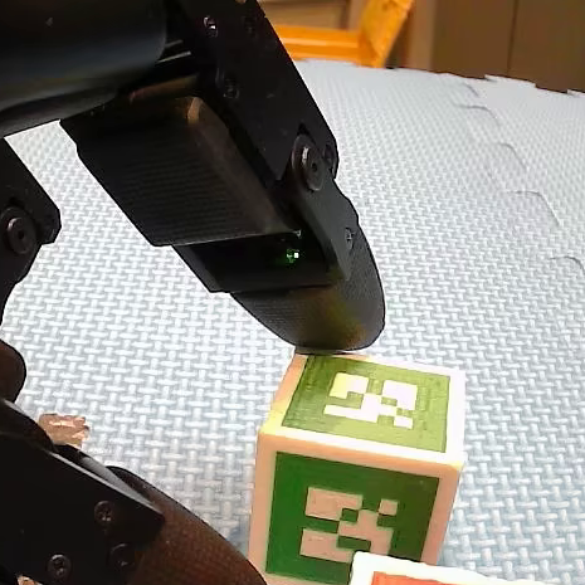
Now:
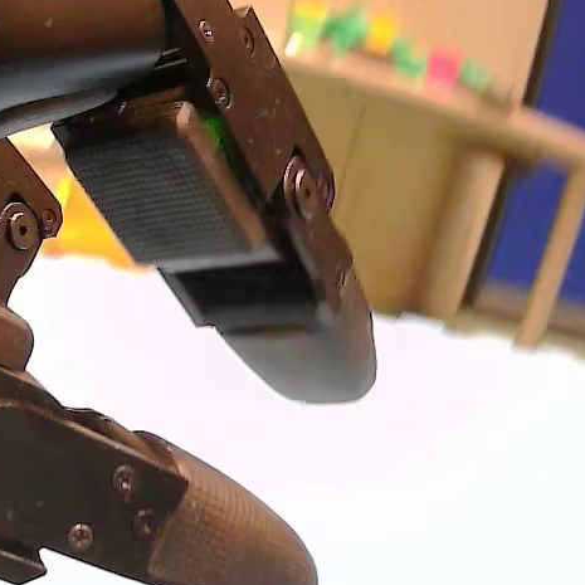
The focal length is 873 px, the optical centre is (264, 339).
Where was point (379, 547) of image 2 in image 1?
[513, 327]
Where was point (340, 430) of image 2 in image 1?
[473, 216]
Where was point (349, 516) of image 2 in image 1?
[480, 296]
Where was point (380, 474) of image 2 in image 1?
[517, 256]
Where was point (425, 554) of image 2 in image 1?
[566, 334]
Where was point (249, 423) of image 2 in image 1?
[373, 211]
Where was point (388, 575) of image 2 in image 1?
[522, 355]
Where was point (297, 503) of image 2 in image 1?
[422, 284]
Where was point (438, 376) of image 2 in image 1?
[580, 170]
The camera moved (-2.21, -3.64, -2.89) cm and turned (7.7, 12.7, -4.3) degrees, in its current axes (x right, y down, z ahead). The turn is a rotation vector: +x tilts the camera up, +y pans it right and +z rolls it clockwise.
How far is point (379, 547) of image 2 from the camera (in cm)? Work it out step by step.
In image 1: (513, 327)
Lens distortion: too large to triangulate
Depth by eye ≈ 28.1 cm
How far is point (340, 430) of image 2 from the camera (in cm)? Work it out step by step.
In image 1: (473, 216)
Lens distortion: too large to triangulate
Depth by eye ≈ 34.8 cm
